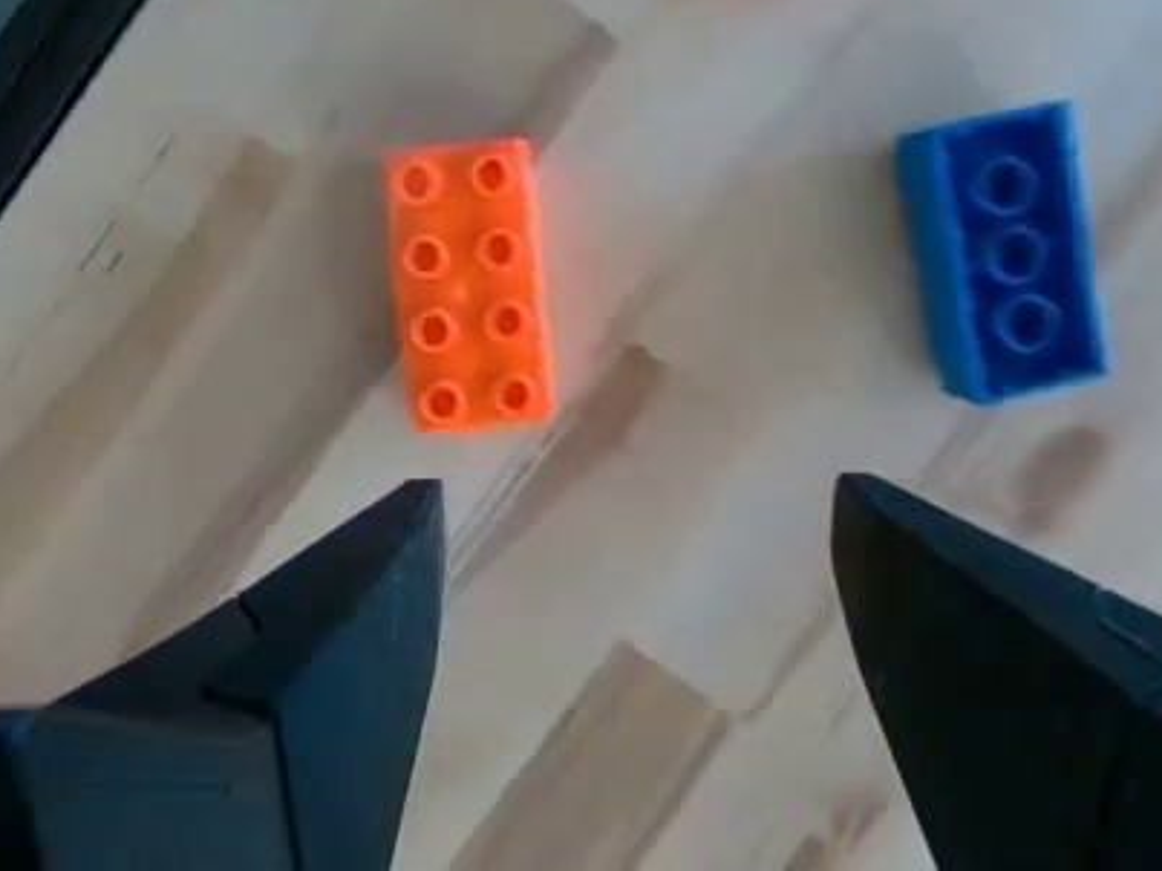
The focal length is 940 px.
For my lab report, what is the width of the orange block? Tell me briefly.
In reality, the orange block is 3.4 cm wide.

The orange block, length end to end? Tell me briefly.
The object referred to as the orange block is roughly 6.3 cm long.

